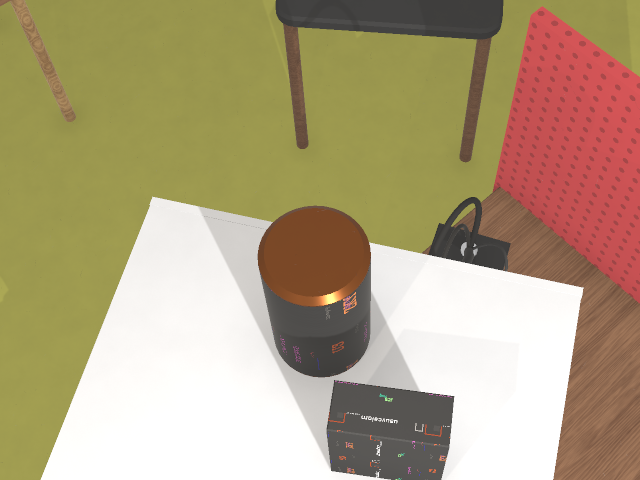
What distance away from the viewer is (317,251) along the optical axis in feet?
1.852

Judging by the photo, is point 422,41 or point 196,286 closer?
point 196,286

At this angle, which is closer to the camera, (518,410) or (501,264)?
(518,410)

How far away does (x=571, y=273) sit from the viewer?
1406 mm

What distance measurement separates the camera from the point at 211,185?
2.251m

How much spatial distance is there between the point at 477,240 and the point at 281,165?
1.056 metres

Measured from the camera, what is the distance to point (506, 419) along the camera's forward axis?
637 millimetres

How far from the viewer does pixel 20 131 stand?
2347mm

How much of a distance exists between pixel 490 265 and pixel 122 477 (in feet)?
2.365

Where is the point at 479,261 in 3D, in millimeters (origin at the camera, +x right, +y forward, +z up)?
(205, 1254, -28)

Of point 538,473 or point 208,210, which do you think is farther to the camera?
point 208,210

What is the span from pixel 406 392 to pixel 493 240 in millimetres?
736

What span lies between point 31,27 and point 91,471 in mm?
1615

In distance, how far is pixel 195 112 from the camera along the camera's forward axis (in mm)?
2352

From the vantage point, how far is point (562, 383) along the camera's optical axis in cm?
64.7

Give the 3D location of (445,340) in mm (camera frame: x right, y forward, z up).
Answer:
(86, 666, -68)

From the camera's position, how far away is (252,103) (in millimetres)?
2357
